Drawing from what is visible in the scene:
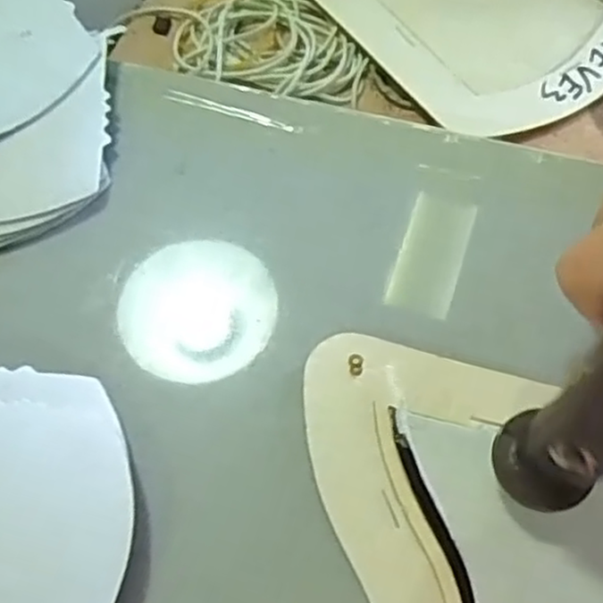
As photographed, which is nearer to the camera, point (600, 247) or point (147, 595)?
point (600, 247)

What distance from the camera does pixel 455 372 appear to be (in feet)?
0.754

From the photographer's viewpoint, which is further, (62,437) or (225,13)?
(225,13)

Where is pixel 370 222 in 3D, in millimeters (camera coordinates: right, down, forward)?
(25, -28, 259)

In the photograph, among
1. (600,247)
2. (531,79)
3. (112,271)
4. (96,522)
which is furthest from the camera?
(531,79)

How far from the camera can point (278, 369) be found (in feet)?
0.777

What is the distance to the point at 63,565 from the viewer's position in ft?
0.644

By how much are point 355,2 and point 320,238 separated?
0.403 ft

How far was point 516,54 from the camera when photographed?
0.309 metres

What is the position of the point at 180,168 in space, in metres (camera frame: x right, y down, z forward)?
(-0.046, -0.050, 0.274)

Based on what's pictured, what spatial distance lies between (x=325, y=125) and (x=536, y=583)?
0.180 metres

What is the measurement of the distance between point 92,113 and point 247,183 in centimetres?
6.3

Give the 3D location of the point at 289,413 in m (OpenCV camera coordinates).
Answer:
(-0.004, 0.038, 0.232)

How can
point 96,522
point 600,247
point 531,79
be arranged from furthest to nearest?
point 531,79 → point 96,522 → point 600,247

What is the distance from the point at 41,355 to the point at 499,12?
0.242 metres

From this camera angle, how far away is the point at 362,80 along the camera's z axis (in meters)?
0.309

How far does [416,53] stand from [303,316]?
0.137m

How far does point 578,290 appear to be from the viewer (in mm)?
194

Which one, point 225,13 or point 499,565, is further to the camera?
point 225,13

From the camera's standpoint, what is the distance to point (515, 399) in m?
0.225

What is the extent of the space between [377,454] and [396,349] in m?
0.036

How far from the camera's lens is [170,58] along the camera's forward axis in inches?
12.60

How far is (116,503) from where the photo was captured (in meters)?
0.210
